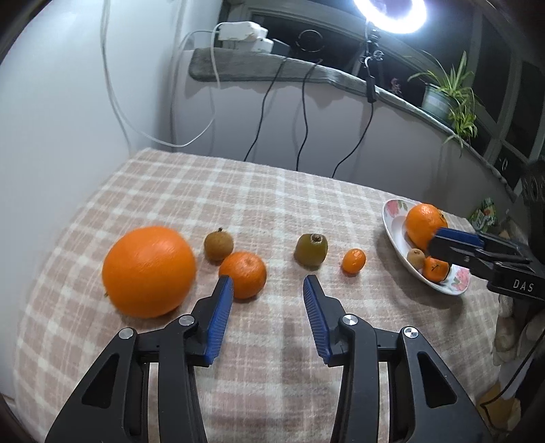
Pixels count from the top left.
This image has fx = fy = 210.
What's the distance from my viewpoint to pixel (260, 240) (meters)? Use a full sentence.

In this image, the depth of pixel (260, 240) is roughly 0.218 metres.

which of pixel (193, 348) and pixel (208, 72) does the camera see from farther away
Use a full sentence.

Of pixel (193, 348) and pixel (208, 72), the one farther from the camera is pixel (208, 72).

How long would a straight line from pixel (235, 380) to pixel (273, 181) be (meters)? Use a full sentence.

The real-world distance between pixel (235, 380) and pixel (273, 181) is approximately 0.256 metres.

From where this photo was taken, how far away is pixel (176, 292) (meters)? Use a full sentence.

The z-distance from the camera to pixel (176, 292) is 0.128 metres.

